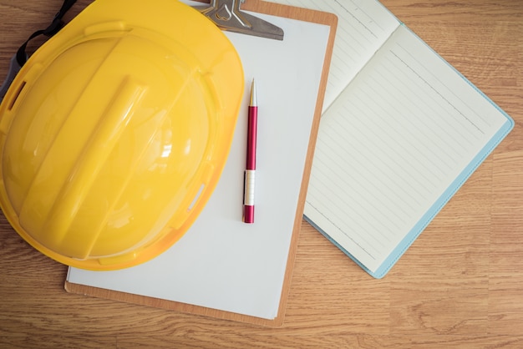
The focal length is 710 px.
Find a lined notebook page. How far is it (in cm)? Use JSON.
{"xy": [393, 148], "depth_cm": 70.9}
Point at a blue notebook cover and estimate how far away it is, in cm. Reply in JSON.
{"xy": [449, 188], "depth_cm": 71.0}
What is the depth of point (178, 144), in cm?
59.2
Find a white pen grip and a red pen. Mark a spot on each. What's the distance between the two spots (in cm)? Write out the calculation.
White pen grip: at (249, 187), depth ≈ 68.6 cm
Red pen: at (250, 159), depth ≈ 68.5 cm
Gap in the image plane ≈ 2.7 cm
Depth gap = 68.6 − 68.5 = 0.1 cm
Total distance = √(gap in the image plane² + depth gap²) = √(2.7² + 0.1²) = 2.7 cm
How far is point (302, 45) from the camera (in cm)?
69.2
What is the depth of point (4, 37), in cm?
71.4
